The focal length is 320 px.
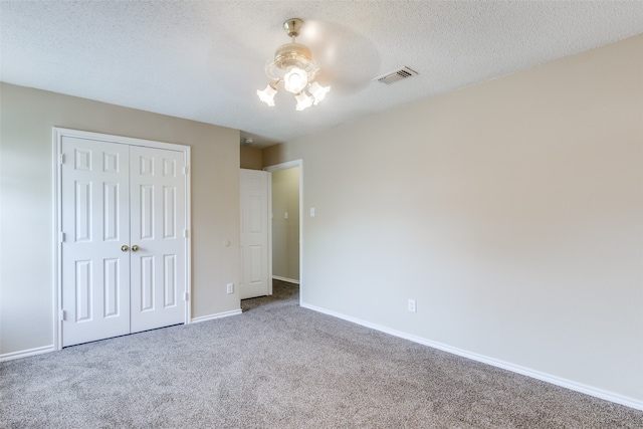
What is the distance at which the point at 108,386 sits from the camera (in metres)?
2.36

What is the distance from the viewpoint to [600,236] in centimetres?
221

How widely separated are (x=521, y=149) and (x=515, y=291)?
1.16 meters

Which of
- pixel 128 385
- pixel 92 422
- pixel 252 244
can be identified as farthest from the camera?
pixel 252 244

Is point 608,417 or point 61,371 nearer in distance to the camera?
point 608,417

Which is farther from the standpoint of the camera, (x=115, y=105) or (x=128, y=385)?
(x=115, y=105)

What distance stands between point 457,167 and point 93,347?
387 centimetres

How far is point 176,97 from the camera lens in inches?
123

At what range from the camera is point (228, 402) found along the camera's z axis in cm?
216

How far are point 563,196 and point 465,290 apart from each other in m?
1.09

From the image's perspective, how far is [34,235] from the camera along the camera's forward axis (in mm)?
2883

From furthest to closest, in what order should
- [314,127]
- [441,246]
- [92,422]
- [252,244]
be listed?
[252,244]
[314,127]
[441,246]
[92,422]

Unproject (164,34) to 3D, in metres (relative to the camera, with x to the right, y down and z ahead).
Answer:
(-1.02, -1.16, 2.04)

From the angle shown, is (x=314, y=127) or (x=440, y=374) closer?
(x=440, y=374)

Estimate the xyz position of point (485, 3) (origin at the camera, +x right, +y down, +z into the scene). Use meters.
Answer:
(0.93, -1.19, 1.78)

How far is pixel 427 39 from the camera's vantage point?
7.01ft

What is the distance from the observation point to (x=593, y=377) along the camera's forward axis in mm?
2223

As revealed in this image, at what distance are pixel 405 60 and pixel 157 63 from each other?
6.26 feet

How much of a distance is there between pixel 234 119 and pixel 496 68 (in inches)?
108

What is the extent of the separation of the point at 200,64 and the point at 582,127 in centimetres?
287

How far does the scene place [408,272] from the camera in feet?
10.8

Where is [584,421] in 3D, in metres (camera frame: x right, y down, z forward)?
(1.62, 1.28, 1.95)

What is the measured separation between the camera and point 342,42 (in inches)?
84.8
